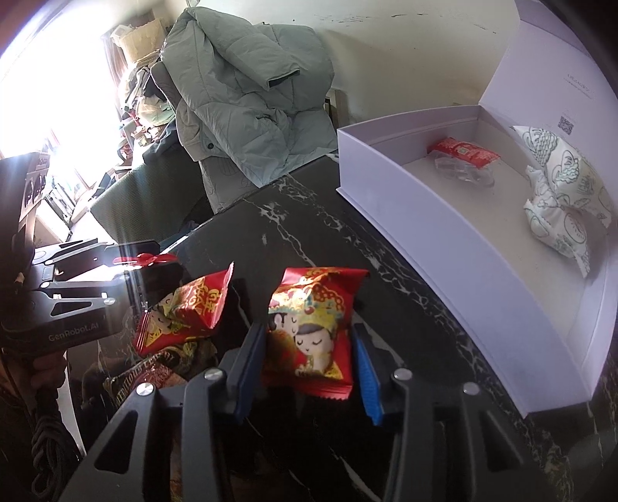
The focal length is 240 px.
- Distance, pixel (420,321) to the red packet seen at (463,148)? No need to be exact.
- I'd say 0.16 m.
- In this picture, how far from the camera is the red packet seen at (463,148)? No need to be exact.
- 0.16 m, roughly.
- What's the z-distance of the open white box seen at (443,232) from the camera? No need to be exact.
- Estimated at 0.10 m.
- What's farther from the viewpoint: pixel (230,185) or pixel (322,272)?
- The farther one is pixel (230,185).
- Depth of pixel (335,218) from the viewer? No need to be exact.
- That's 0.18 m.
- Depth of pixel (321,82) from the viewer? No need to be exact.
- Maybe 0.56 m.
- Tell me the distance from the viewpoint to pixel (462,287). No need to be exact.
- I'd say 0.11 m.
